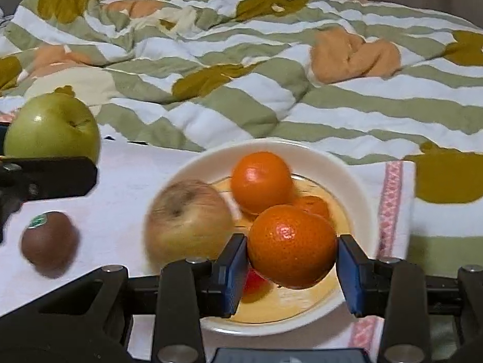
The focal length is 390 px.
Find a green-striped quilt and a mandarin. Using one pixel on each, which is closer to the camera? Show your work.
Green-striped quilt: pixel (225, 74), depth: about 84.5 cm
Mandarin: pixel (291, 245), depth: about 13.0 cm
Comparison: 13.0 < 84.5
Closer to the camera: mandarin
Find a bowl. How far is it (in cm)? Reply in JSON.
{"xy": [213, 166], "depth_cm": 37.8}
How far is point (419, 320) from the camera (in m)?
0.07
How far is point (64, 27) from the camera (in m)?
1.05
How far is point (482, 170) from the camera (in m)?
0.49
